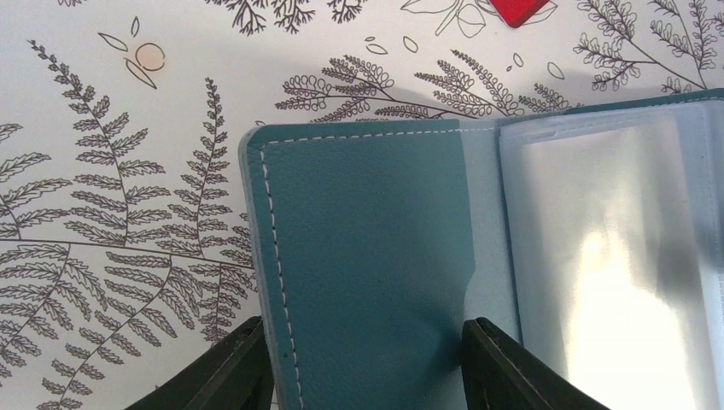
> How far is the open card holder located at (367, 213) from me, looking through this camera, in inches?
Roughly 3.1 inches
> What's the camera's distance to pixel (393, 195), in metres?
Roughly 0.082 metres
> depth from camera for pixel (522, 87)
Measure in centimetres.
Roughly 11.4 centimetres
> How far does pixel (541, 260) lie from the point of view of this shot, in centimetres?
Roughly 10.4 centimetres
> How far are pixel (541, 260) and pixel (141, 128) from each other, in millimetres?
Roughly 115 millimetres
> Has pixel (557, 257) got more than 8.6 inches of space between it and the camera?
No
